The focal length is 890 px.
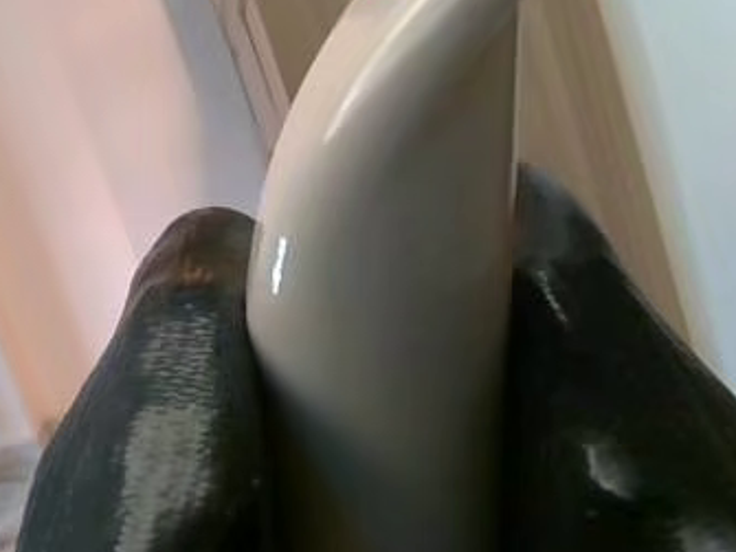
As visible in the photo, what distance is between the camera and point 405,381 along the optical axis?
0.065 meters

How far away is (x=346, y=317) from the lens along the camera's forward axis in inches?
2.51

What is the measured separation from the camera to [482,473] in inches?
2.74

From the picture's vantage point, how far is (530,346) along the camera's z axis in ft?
0.219

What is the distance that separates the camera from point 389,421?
2.60 inches

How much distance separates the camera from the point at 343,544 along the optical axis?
71 millimetres

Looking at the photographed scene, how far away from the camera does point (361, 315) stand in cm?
6.4

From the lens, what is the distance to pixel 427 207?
0.063 m

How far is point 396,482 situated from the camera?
6.8 centimetres
